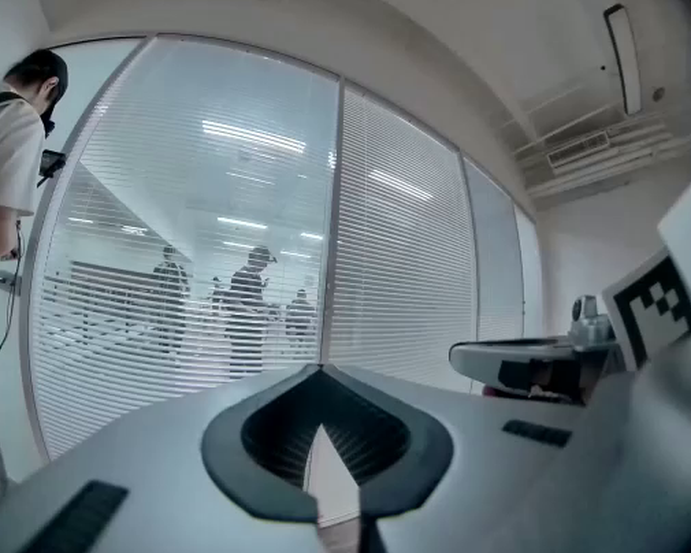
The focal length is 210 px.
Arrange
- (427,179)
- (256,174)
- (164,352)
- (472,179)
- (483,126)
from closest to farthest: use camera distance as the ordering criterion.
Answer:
(164,352)
(256,174)
(427,179)
(472,179)
(483,126)

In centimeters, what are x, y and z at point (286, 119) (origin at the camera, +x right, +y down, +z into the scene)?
(-23.3, -66.8, 72.1)

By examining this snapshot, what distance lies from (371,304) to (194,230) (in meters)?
0.70

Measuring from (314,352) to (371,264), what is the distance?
0.42 metres

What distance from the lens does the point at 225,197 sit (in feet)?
1.94

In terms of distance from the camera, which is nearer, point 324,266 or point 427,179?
point 324,266

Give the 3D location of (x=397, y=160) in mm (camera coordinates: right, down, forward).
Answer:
(292, -620, 1024)

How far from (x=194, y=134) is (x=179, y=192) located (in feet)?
0.79

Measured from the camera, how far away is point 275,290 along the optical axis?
664mm

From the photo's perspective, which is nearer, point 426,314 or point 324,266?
point 324,266

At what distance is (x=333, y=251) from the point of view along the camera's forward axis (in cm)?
77.2

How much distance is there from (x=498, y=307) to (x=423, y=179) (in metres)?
1.12

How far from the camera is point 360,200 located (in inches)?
34.12

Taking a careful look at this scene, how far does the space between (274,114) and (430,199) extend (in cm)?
92.2

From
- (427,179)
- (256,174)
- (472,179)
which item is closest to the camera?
(256,174)

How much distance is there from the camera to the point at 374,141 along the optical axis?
957 millimetres

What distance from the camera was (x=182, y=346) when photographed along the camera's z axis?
0.49 meters

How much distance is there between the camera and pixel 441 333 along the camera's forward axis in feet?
3.52

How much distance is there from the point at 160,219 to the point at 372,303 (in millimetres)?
829

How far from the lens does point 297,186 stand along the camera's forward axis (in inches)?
28.69

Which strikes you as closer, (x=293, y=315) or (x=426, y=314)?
(x=293, y=315)

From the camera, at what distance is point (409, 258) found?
0.99m

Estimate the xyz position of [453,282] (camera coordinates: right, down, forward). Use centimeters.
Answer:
(63.4, 3.8, 116.3)
